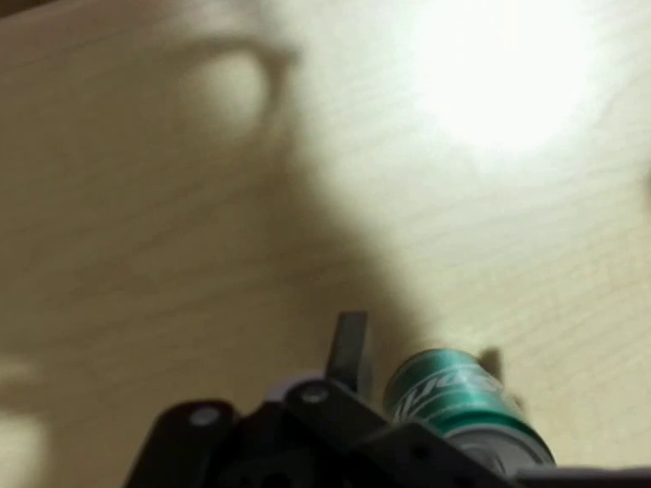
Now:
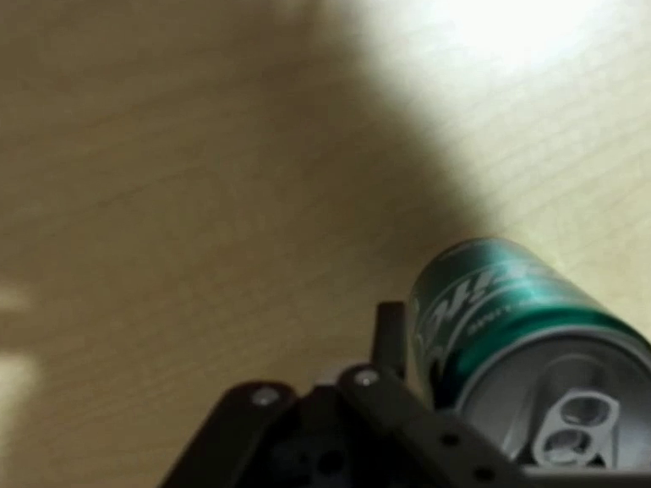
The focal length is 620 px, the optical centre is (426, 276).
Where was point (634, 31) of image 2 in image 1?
[563, 242]
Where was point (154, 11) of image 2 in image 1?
[217, 234]
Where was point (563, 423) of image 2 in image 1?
out of view
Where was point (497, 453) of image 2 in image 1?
on the gripper
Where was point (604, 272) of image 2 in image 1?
[548, 416]
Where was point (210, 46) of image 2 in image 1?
[255, 257]
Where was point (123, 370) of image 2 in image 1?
hidden
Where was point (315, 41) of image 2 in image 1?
[332, 252]
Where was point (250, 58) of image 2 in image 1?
[284, 265]
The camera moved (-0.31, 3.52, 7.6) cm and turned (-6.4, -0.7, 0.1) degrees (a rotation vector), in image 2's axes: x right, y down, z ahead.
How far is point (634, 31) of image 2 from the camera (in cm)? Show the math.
In image 1: (563, 242)
Lens distortion: small
With the camera's turn undone = (563, 242) rotated by (6.4, 0.7, -0.1) degrees = (573, 171)
Parallax in y = 171 - 31 = 140 px
Pixels from centre = 171 - 276 = -105 px
Depth = (focal length * move down - pixels from centre * move ahead) / parallax = (620 * 3.52 - (-105) * 7.6) / 140 = (2182.4 - (-798)) / 140 = 2980.4 / 140 = 21.3 cm
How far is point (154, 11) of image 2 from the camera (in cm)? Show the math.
In image 1: (217, 234)
Lens distortion: small
With the camera's turn undone = (217, 234) rotated by (6.4, 0.7, -0.1) degrees = (222, 164)
Parallax in y = 164 - 11 = 153 px
Pixels from centre = 164 - 276 = -112 px
Depth = (focal length * move down - pixels from centre * move ahead) / parallax = (620 * 3.52 - (-112) * 7.6) / 153 = (2182.4 - (-851.2)) / 153 = 3033.6 / 153 = 19.8 cm
